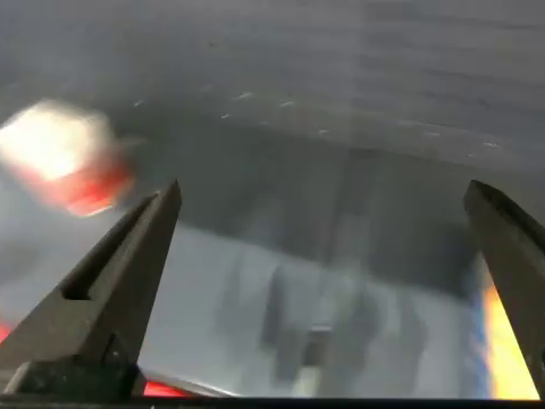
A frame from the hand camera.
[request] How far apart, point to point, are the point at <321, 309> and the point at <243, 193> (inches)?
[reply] 5.8 inches
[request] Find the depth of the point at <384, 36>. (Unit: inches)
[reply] 13.0 inches
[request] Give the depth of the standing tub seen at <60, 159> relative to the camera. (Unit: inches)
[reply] 13.5 inches
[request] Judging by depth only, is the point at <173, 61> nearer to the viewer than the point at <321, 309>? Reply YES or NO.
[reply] NO
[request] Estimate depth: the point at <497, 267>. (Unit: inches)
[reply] 4.0 inches
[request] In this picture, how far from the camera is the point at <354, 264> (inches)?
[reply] 13.8 inches
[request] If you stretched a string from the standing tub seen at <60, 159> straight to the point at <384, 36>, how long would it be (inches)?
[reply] 12.1 inches
